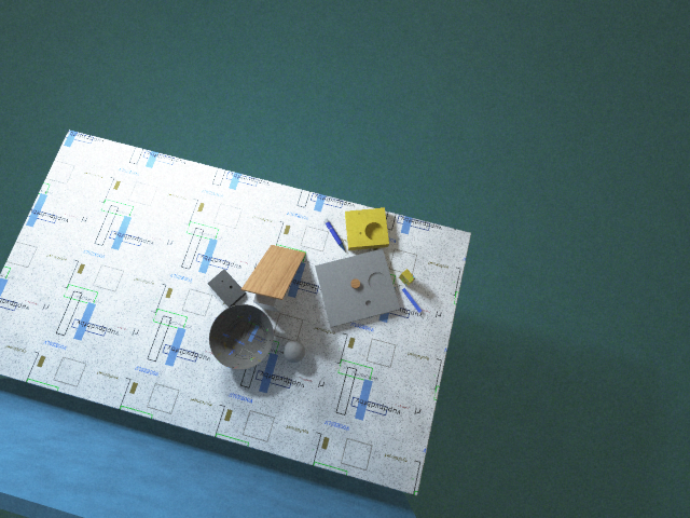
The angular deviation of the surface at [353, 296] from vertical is 90 deg.
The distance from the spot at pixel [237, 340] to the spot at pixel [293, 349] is 6.5 inches.
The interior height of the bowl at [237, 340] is 2.8 inches.
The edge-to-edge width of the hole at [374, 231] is 2.0 inches.
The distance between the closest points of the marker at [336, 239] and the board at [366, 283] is 0.7 inches.
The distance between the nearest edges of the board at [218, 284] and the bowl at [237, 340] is 1.4 inches.
